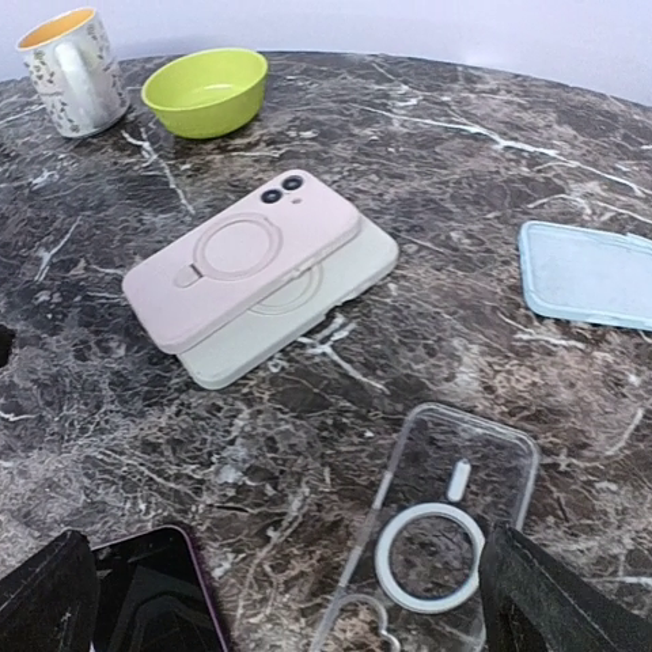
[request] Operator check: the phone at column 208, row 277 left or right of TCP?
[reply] Left
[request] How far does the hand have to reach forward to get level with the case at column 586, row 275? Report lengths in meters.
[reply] 0.196 metres
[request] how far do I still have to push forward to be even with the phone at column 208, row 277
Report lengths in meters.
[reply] 0.200 metres
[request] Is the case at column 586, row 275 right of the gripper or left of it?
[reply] Right
